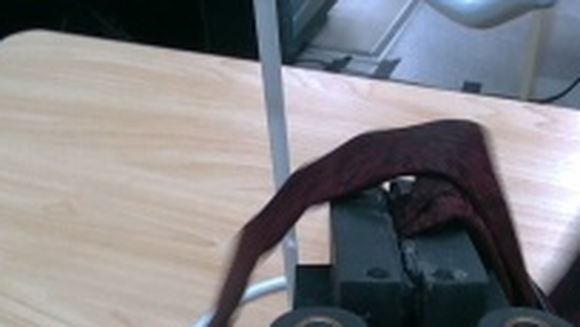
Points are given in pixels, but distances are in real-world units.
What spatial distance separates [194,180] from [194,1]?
1.18 metres

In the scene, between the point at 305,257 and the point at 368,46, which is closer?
the point at 305,257

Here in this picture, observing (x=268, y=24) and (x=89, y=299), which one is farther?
(x=89, y=299)

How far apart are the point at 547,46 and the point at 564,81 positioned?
0.336 feet

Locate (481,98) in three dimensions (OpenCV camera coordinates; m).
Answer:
(0.133, -0.045, 0.422)

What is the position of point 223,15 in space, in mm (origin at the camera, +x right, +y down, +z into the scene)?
(-151, -341, 1474)

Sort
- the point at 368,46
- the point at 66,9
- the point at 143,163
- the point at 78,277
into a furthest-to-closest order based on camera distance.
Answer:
the point at 368,46, the point at 66,9, the point at 143,163, the point at 78,277

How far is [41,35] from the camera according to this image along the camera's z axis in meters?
0.57

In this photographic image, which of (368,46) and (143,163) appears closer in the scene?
(143,163)

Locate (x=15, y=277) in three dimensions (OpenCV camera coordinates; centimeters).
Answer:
(-14.2, 6.0, 33.0)

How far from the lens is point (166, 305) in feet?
0.99

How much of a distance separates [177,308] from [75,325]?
1.92 inches

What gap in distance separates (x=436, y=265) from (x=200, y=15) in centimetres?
147.9

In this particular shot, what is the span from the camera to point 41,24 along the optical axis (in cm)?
133.3

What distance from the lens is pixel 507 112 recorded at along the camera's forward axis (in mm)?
407

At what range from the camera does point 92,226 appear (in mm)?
356

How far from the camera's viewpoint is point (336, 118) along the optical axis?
0.42 m

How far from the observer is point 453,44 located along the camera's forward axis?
6.179 feet

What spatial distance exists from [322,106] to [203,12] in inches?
43.54

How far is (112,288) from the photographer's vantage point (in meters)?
0.32

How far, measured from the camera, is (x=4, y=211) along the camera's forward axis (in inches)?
14.75

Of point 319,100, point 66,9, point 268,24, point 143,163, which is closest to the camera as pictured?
point 268,24

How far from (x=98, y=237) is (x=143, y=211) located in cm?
2.9
